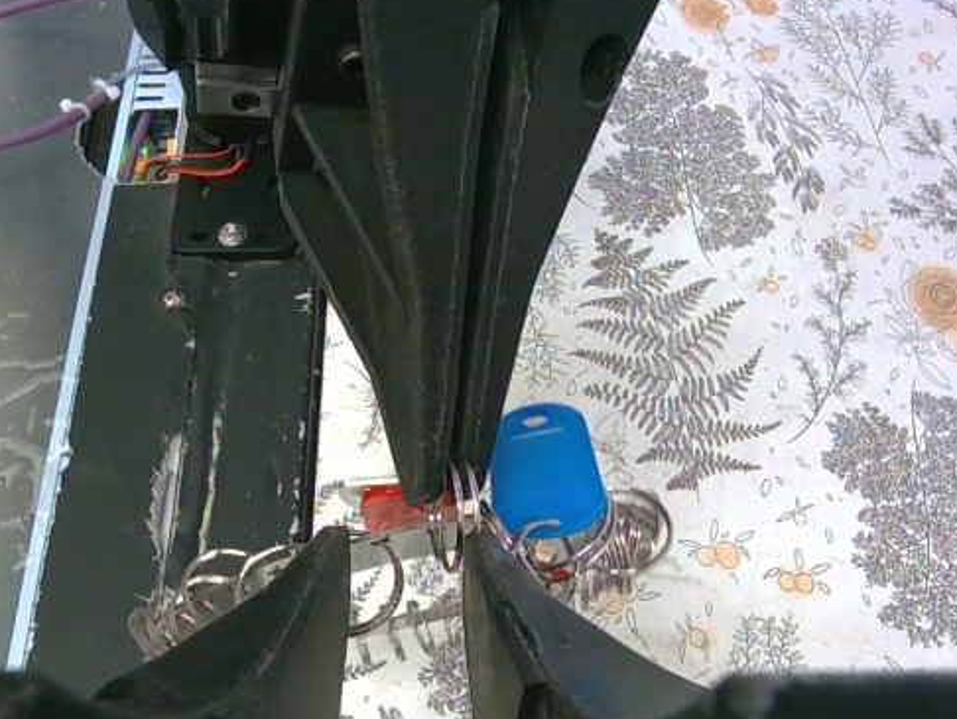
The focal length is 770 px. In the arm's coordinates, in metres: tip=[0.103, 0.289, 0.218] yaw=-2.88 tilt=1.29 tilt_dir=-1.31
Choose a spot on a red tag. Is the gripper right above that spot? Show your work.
Red tag: at (386, 513)
Where the gripper would land: (420, 685)
Error right in the image ≈ -0.004 m
Error up in the image ≈ 0.011 m
Image right, in the arm's axes = (cos(yaw), sin(yaw)) = (cos(-2.88), sin(-2.88)) = (-0.966, -0.259)
Image up, in the arm's axes = (-sin(yaw), cos(yaw)) = (0.259, -0.966)
Move = error right * image right + error up * image up = -0.004 * (-0.966, -0.259) + 0.011 * (0.259, -0.966) = (0.007, -0.010) m
Target = tip + move = (0.103, 0.289) + (0.007, -0.010) = (0.110, 0.279) m
Distance to move = sqrt(0.007^2 + (-0.010)^2) = 0.012 m
Lined up (within 0.02 m)? 0.012 < 0.02, so yes
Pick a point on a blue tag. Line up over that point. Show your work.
Blue tag: at (544, 467)
Where the gripper would land: (420, 685)
Error right in the image ≈ 0.027 m
Error up in the image ≈ 0.016 m
Image right, in the arm's axes = (cos(yaw), sin(yaw)) = (cos(-2.88), sin(-2.88)) = (-0.966, -0.259)
Image up, in the arm's axes = (-sin(yaw), cos(yaw)) = (0.259, -0.966)
Move = error right * image right + error up * image up = 0.027 * (-0.966, -0.259) + 0.016 * (0.259, -0.966) = (-0.022, -0.022) m
Target = tip + move = (0.103, 0.289) + (-0.022, -0.022) = (0.081, 0.267) m
Distance to move = sqrt((-0.022)^2 + (-0.022)^2) = 0.031 m
Lined up to begin with (within 0.02 m)? 0.031 >= 0.02, so no
